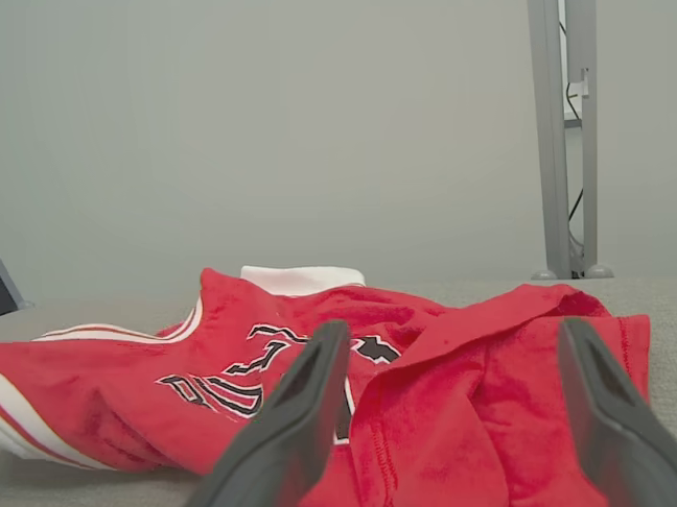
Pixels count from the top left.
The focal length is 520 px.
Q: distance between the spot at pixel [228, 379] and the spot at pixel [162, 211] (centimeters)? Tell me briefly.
Straight line: 59.0 cm.
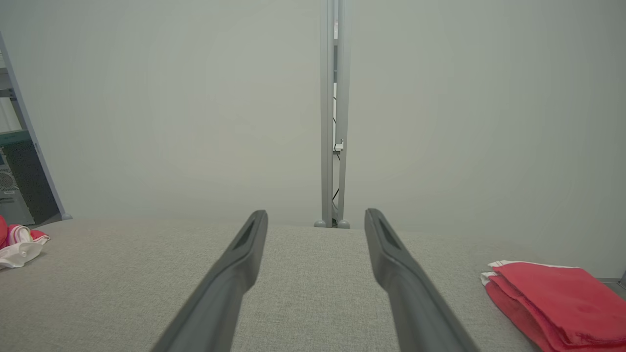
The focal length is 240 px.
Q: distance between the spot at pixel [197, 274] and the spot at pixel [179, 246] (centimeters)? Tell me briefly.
Straight line: 10.2 cm.
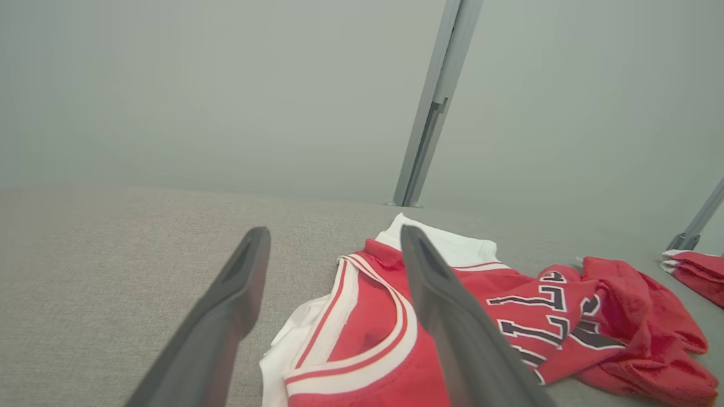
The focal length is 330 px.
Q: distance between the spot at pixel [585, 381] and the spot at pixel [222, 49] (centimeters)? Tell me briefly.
Straight line: 68.2 cm.
